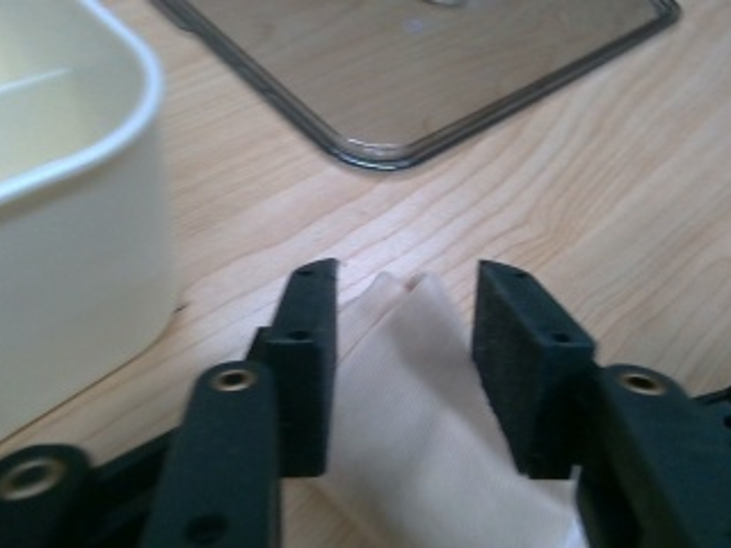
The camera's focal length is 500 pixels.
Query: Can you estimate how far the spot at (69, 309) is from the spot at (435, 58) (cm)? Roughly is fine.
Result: Looks like 22 centimeters.
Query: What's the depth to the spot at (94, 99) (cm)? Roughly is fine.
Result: Estimated at 13 centimeters.
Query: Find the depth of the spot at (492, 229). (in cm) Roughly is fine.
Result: It's roughly 19 centimeters from the lens.
